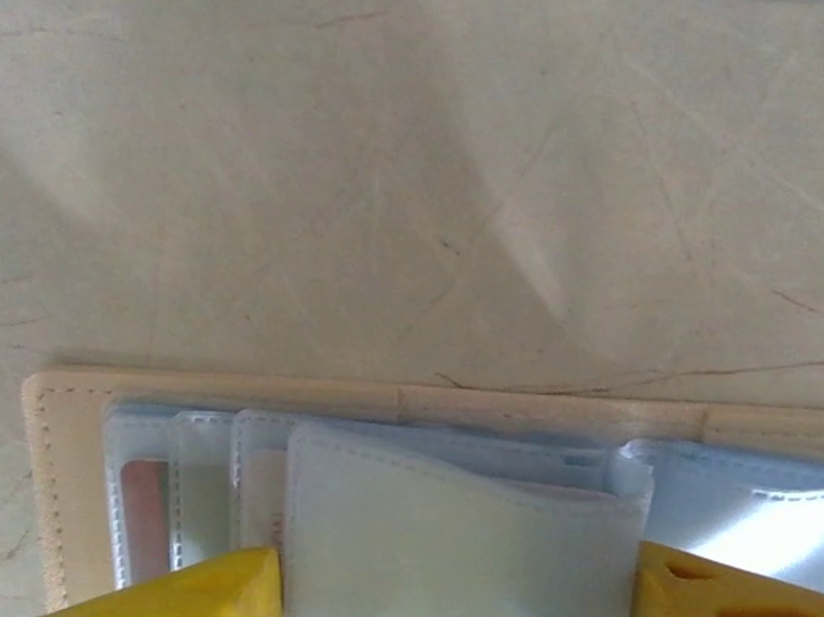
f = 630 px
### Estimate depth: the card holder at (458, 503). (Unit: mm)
78 millimeters

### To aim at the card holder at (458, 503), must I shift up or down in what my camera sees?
Up

